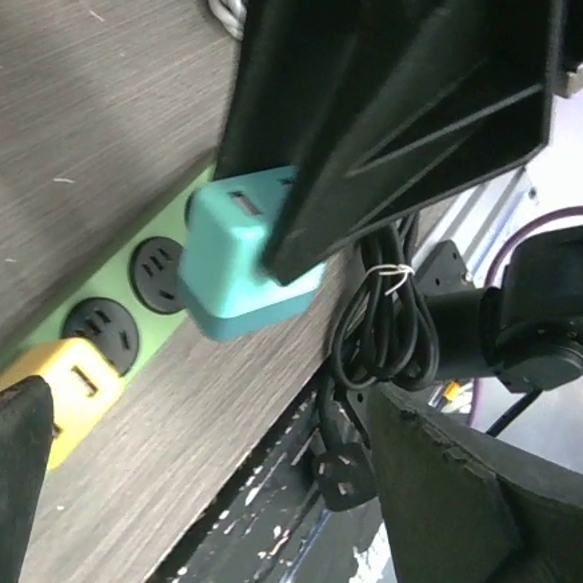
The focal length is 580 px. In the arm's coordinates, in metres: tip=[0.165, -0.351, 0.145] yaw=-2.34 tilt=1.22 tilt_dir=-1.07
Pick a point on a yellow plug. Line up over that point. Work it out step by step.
Yellow plug: at (66, 360)
Spot straight below the gripper: (107, 407)
Gap right in the image ≈ -0.016 m
Gap up in the image ≈ 0.014 m
Image right, in the arm's axes = (cos(yaw), sin(yaw)) = (cos(-2.34), sin(-2.34)) = (-0.696, -0.718)
Image up, in the arm's axes = (-sin(yaw), cos(yaw)) = (0.718, -0.696)
Move = gap right · image right + gap up · image up = -0.016 · (-0.696, -0.718) + 0.014 · (0.718, -0.696) = (0.021, 0.002) m
New position = tip + move = (0.165, -0.351) + (0.021, 0.002) = (0.186, -0.349) m
Length of the move = √(0.021² + 0.002²) = 0.021 m
Already lined up (within 0.02 m)? 0.021 ≥ 0.02, so no
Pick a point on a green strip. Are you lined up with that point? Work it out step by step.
Green strip: at (102, 283)
Spot straight below the gripper: (107, 407)
Gap right in the image ≈ 0.019 m
Gap up in the image ≈ 0.057 m
Image right, in the arm's axes = (cos(yaw), sin(yaw)) = (cos(-2.34), sin(-2.34)) = (-0.696, -0.718)
Image up, in the arm's axes = (-sin(yaw), cos(yaw)) = (0.718, -0.696)
Move = gap right · image right + gap up · image up = 0.019 · (-0.696, -0.718) + 0.057 · (0.718, -0.696) = (0.028, -0.053) m
New position = tip + move = (0.165, -0.351) + (0.028, -0.053) = (0.193, -0.404) m
Length of the move = √(0.028² + (-0.053)²) = 0.060 m
Lined up (within 0.02 m)? 0.060 ≥ 0.02, so no
